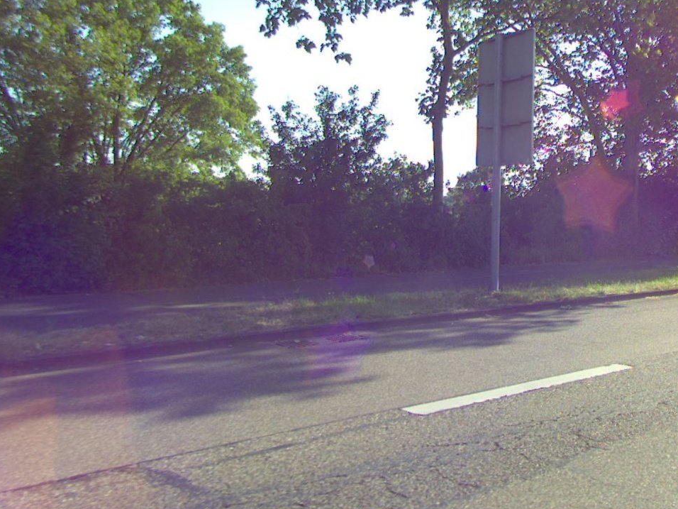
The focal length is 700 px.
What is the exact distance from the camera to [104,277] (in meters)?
12.9

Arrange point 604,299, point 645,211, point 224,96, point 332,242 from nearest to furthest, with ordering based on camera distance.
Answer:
point 604,299
point 332,242
point 645,211
point 224,96

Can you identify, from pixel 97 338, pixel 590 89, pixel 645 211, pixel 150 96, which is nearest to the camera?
pixel 97 338

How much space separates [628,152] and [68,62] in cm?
3254

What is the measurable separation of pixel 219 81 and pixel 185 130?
3992 millimetres

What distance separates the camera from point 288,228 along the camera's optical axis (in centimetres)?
1607

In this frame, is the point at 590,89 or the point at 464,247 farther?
the point at 590,89

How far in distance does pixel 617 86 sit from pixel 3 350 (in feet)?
77.4

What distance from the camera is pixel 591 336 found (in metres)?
8.73

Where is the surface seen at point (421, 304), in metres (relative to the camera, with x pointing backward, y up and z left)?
(-10.90, -0.74, -1.30)

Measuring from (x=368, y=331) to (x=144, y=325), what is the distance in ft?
9.12

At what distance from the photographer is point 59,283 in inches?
488

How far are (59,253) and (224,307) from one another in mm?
3440

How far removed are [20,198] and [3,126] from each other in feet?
5.71

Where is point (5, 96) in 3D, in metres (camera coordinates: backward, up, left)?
(-44.60, 9.21, 19.92)

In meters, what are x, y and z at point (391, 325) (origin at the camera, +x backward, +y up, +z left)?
(-9.91, -0.95, -0.77)

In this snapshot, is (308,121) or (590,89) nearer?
(308,121)

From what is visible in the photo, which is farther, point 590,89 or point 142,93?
point 142,93

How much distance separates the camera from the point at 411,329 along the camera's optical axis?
30.9ft

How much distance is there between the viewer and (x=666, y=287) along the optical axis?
46.4 ft

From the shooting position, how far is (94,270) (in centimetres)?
1276

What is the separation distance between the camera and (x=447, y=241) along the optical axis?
64.4 feet

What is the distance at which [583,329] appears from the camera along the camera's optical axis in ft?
30.6
